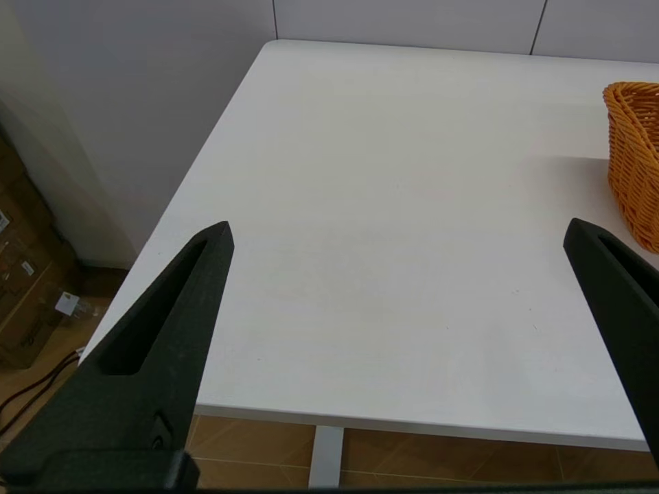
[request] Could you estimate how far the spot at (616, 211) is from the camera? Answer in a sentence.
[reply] The estimated depth of the spot at (616, 211) from the camera is 16.2 inches.
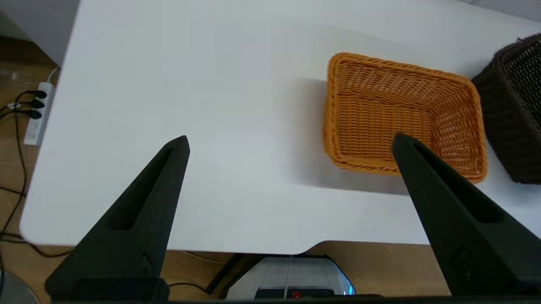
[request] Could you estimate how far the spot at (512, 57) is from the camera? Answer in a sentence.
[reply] The estimated depth of the spot at (512, 57) from the camera is 21.0 inches.
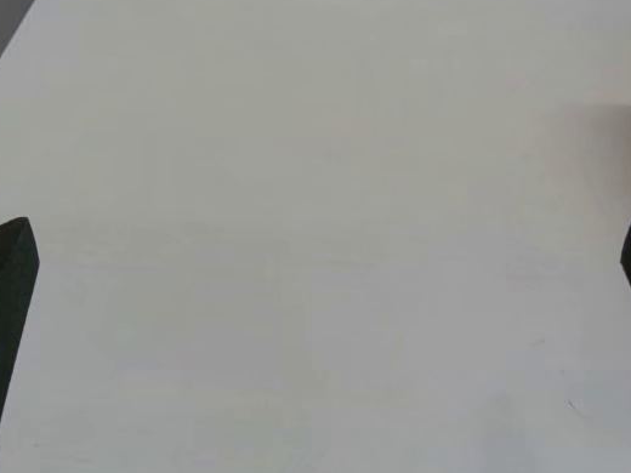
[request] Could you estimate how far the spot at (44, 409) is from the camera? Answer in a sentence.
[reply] The estimated depth of the spot at (44, 409) from the camera is 12.4 inches.
